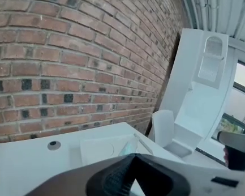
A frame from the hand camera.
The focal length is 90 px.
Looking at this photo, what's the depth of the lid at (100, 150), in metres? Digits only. 0.245
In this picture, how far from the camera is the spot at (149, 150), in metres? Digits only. 0.276
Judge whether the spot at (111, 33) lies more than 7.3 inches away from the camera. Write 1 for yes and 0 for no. 1
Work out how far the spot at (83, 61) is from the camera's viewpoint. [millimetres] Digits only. 375
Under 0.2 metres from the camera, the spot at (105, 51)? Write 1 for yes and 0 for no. 0
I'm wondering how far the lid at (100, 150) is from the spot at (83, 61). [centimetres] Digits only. 37.7
